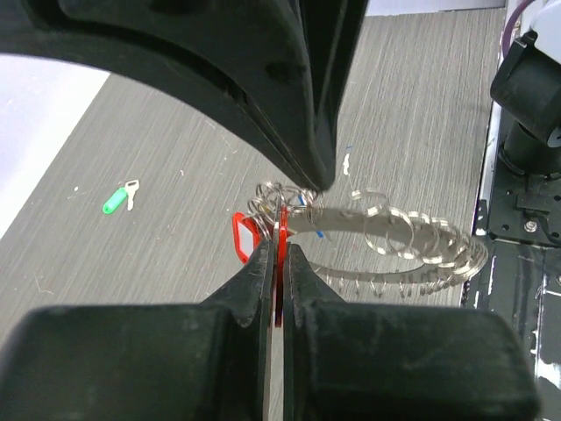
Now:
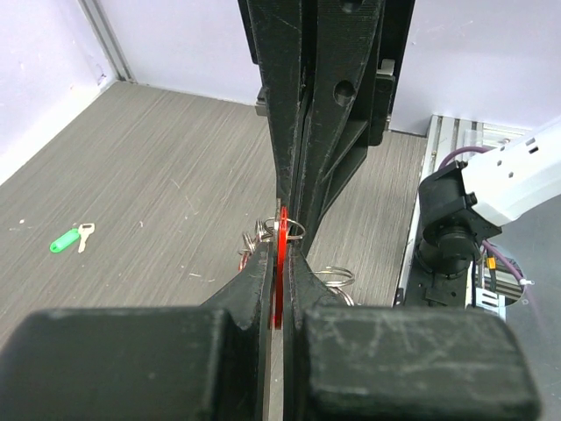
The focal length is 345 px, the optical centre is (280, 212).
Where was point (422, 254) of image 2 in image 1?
[508, 154]
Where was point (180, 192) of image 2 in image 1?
[216, 133]
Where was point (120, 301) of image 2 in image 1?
[172, 252]
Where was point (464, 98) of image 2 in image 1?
out of view
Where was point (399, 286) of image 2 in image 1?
[480, 197]
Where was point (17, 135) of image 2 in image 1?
[57, 106]
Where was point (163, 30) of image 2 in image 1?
out of view
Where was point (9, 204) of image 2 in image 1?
[63, 175]
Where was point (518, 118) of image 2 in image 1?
out of view
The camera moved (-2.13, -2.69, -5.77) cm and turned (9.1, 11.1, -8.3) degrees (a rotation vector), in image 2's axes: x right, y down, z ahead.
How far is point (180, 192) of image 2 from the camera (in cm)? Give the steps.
Match in image 1: (216, 133)
Lens distortion: small
Corrected for the turn = (216, 133) rotated by (-9.1, -11.1, 8.3) degrees = (155, 173)
Parallax in x = 155 − 180 = -25 px
Pixels from centre = 155 − 280 = -125 px
Depth = (focal length × move right − pixels from centre × move ahead) / parallax = (345 × (-2.13) − (-125) × (-5.77)) / (-25) = (-734.85 − 721.25) / (-25) = -1456.1 / (-25) = 58.2 cm
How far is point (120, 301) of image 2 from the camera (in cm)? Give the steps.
Match in image 1: (172, 252)
Lens distortion: small
Corrected for the turn = (172, 252) rotated by (-9.1, -11.1, 8.3) degrees = (79, 292)
Parallax in x = 79 − 120 = -41 px
Pixels from centre = 79 − 280 = -201 px
Depth = (focal length × move right − pixels from centre × move ahead) / parallax = (345 × (-2.13) − (-201) × (-5.77)) / (-41) = (-734.85 − 1159.77) / (-41) = -1894.62 / (-41) = 46.2 cm
